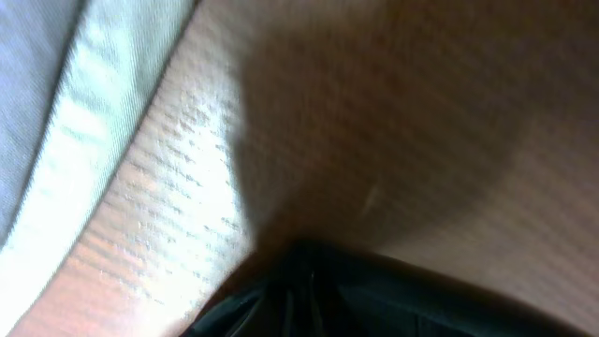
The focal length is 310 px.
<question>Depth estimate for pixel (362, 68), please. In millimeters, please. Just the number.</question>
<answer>67</answer>
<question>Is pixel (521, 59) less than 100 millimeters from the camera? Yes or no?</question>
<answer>Yes.</answer>
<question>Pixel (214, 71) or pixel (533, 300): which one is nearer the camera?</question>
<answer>pixel (214, 71)</answer>
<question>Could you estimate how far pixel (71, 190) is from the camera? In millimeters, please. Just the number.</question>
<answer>84</answer>
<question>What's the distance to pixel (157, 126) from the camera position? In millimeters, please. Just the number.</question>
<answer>77</answer>
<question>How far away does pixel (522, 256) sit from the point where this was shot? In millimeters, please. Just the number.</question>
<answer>88</answer>
